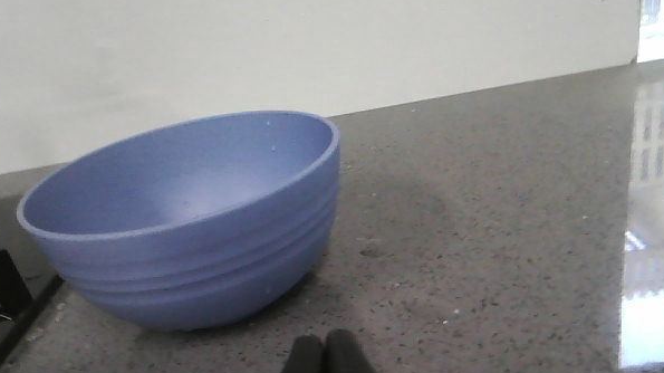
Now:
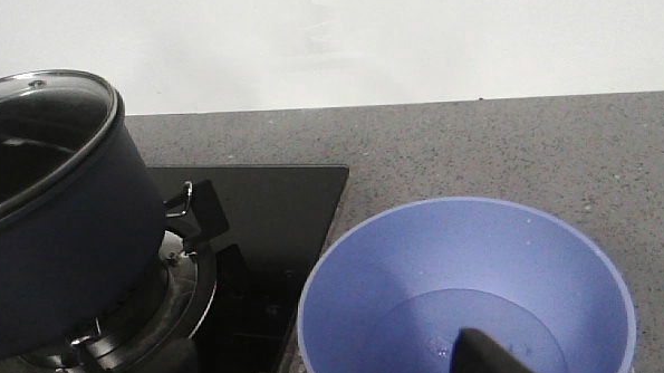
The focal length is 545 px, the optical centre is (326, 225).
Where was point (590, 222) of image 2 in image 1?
[351, 173]
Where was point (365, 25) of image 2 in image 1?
[149, 66]
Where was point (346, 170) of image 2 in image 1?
hidden
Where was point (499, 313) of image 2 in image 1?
hidden
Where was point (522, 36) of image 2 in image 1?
[289, 66]
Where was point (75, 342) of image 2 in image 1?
out of view
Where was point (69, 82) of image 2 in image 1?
out of view
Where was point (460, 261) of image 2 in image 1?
[221, 185]
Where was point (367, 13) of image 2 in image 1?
[149, 55]
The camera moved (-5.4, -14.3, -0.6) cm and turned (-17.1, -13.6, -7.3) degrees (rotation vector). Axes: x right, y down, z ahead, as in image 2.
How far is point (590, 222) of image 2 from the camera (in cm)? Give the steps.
In image 1: (351, 173)
Lens distortion: small
Without the rotation = (351, 173) rotated by (17.1, 13.6, 7.3) degrees = (511, 5)
Shift in y = 5 - 222 = -217 px
Pixels from centre = 5 - 225 = -220 px
Depth = (focal length · move down - pixels from centre · move ahead) / shift = (545 · (-14.3) - (-220) · (-0.6)) / (-217) = (-7793.5 - 132) / (-217) = -7925.5 / (-217) = 36.5 cm
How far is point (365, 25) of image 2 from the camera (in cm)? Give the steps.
In image 1: (149, 66)
Lens distortion: small
Without the rotation = (149, 66) rotated by (17.1, 13.6, 7.3) degrees = (304, -137)
Shift in y = -137 - 25 = -162 px
Pixels from centre = -137 - 225 = -362 px
Depth = (focal length · move down - pixels from centre · move ahead) / shift = (545 · (-14.3) - (-362) · (-0.6)) / (-162) = (-7793.5 - 217.2) / (-162) = -8010.7 / (-162) = 49.4 cm
